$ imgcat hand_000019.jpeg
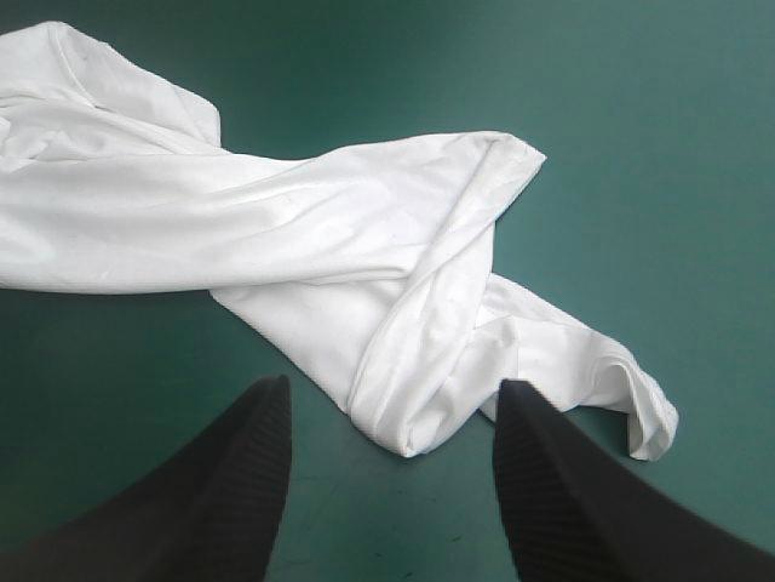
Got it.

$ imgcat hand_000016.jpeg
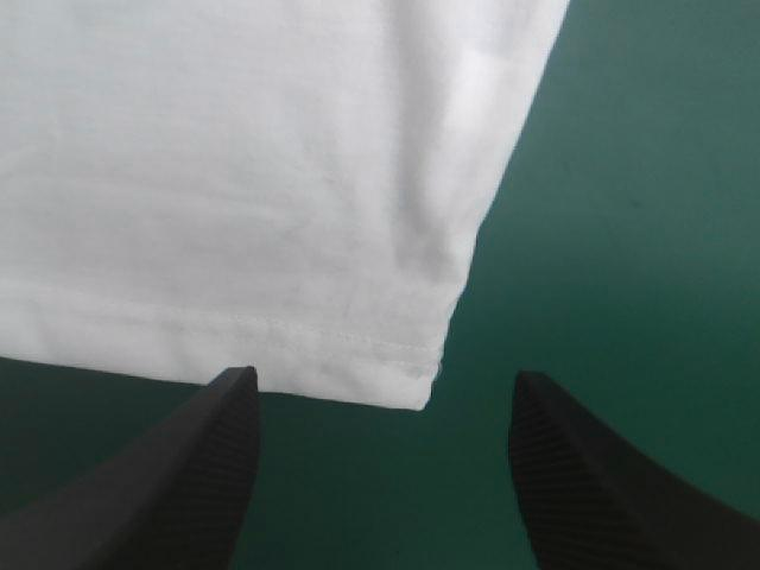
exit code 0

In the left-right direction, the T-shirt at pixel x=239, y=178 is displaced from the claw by 0.038 m to the left.
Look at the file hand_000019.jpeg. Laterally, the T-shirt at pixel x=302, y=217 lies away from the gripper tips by 0.060 m to the left.
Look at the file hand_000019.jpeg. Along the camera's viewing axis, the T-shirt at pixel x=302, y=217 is 0.406 m out.
